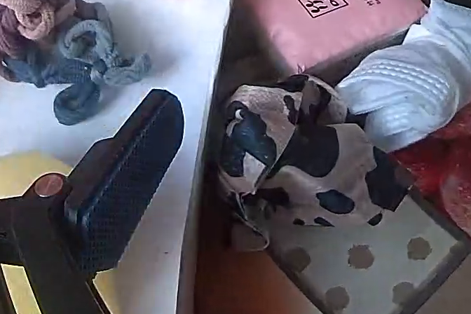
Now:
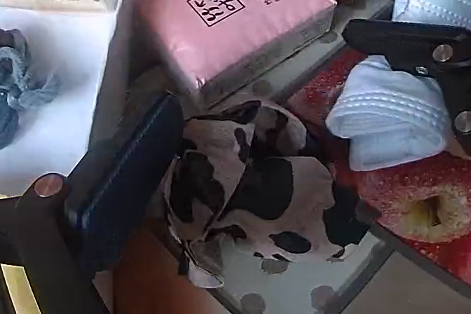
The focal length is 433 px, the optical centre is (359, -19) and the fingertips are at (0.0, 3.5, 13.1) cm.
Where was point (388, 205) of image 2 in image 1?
[467, 210]
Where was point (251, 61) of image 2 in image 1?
[350, 56]
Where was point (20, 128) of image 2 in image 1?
[101, 105]
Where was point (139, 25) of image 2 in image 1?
[239, 11]
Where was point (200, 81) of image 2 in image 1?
[300, 68]
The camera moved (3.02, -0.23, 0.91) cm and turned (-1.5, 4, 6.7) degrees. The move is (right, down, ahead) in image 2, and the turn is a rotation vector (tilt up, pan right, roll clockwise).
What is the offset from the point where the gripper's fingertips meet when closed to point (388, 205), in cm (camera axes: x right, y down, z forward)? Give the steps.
Same point in image 1: (467, 210)
Lens distortion: too large to triangulate
Depth by eye ~ 14.2 cm
Right of the camera ~ 1.1 cm
Down from the camera ~ 8.1 cm
From the fingertips = (right, down, depth) - fingertips = (1.1, 8.1, 14.2) - (0.0, 3.5, 13.1) = (1.1, 4.6, 1.1) cm
If I closed now, would that point be between the fingertips? no
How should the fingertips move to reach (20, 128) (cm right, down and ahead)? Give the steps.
Same point in image 1: (101, 105)
Lens distortion: too large to triangulate
Depth by eye ~ 12.3 cm
Right of the camera ~ -13.2 cm
Down from the camera ~ 5.8 cm
From the fingertips = (right, down, depth) - fingertips = (-13.2, 5.8, 12.3) - (0.0, 3.5, 13.1) = (-13.2, 2.3, -0.8) cm
If I closed now, would that point be between the fingertips? no
